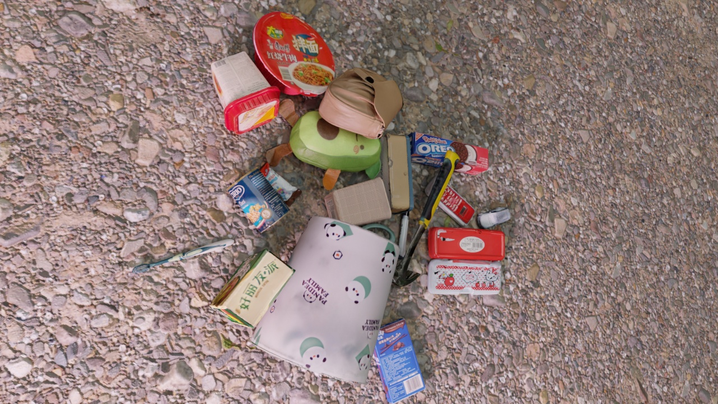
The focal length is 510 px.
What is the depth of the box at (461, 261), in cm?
120.0
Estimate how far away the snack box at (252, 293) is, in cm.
90.1
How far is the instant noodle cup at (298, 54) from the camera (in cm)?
107.4
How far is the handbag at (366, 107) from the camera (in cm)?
106.1
